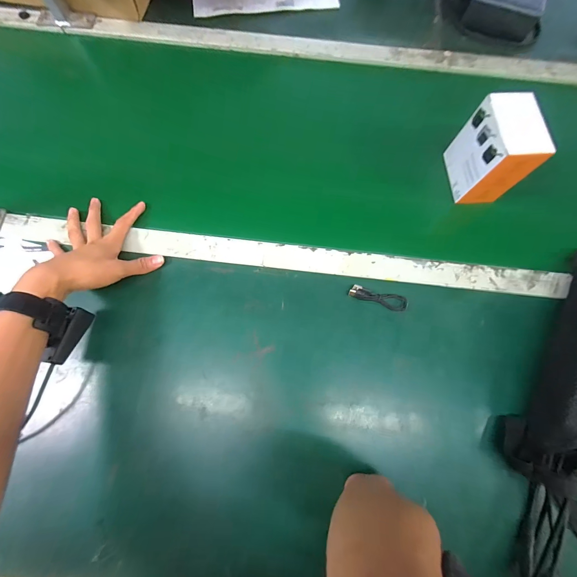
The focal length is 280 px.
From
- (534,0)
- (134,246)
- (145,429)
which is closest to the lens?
(145,429)

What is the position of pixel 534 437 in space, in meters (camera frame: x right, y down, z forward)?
(0.292, 0.176, 0.329)

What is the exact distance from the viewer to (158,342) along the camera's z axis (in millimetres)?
372

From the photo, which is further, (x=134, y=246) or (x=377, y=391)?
(x=134, y=246)

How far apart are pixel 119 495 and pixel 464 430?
1.401ft

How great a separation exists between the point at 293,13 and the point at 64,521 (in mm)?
893

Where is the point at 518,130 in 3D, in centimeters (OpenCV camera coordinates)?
(29.9, -20.5, 36.1)

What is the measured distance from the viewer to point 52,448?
1.088 ft

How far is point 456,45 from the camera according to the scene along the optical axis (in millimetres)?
574

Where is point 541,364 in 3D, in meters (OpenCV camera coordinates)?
(0.320, 0.096, 0.351)

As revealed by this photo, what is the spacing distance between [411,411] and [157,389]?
1.081 ft

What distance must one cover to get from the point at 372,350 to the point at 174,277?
292mm

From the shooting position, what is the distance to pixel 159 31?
522 millimetres

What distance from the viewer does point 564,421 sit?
1.022ft

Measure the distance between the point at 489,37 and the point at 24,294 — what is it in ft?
2.90

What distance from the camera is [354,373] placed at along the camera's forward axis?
14.46 inches

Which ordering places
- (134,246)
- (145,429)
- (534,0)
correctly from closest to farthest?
(145,429), (134,246), (534,0)

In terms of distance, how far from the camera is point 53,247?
0.40m

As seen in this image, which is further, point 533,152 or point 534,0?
point 534,0

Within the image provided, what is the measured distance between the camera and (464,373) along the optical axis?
0.37 m

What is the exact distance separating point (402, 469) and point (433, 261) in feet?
0.93

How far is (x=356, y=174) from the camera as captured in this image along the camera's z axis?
576 mm

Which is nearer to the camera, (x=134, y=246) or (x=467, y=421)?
(x=467, y=421)
